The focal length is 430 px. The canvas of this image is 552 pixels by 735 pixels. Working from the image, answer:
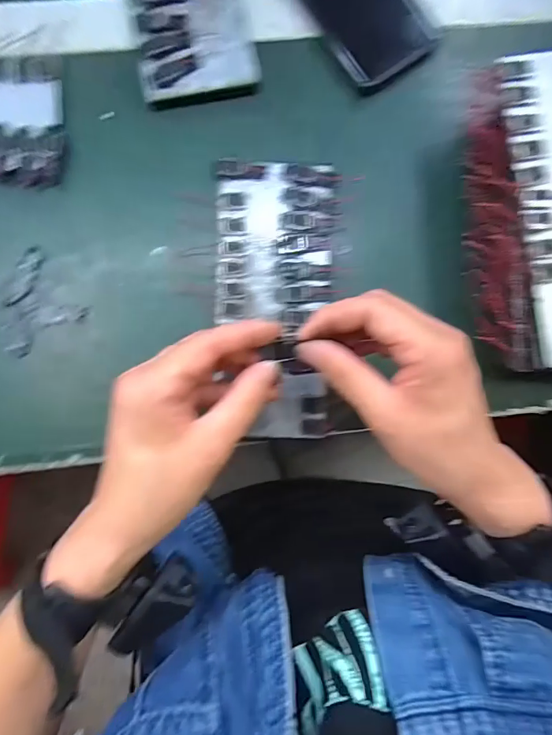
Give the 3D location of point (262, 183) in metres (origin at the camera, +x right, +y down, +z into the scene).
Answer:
(-0.010, -0.135, 0.312)

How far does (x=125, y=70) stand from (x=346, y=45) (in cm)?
16.7

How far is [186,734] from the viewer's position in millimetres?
189

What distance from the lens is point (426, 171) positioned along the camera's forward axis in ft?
1.019

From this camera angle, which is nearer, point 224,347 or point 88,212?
point 224,347

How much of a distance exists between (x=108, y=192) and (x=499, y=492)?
1.064ft

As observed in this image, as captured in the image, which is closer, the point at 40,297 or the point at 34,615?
the point at 34,615

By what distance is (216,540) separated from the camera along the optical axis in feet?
1.306

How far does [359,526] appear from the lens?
1.372 feet

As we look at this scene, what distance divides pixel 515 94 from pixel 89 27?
300mm

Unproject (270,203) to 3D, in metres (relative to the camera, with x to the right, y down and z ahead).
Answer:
(-0.004, -0.120, 0.311)

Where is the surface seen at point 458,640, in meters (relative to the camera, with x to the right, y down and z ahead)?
(0.089, 0.134, 0.209)

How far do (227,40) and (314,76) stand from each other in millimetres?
68

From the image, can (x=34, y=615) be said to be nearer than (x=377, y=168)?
Yes

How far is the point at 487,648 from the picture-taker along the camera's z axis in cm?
19.1

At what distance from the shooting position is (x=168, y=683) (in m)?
0.228

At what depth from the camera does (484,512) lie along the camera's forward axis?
0.230 m

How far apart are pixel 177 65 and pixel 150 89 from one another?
0.026m

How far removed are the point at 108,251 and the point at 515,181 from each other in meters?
0.281

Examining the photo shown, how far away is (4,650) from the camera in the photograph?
0.826 feet

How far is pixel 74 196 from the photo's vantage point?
12.25 inches
